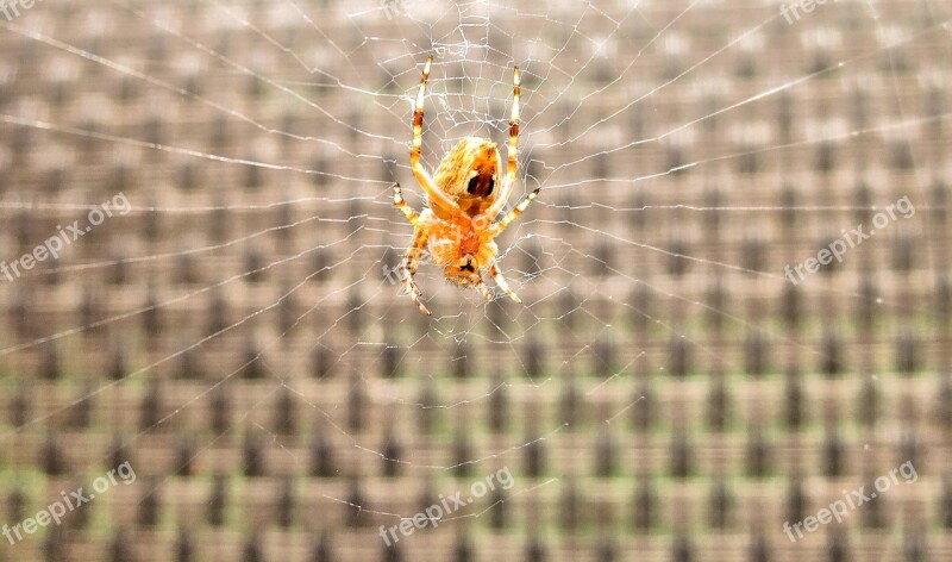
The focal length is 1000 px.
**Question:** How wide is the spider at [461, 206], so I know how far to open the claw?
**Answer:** Approximately 0.013 metres.

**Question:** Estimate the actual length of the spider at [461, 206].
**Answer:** close to 0.027 metres

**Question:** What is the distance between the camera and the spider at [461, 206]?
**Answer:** About 0.102 metres.

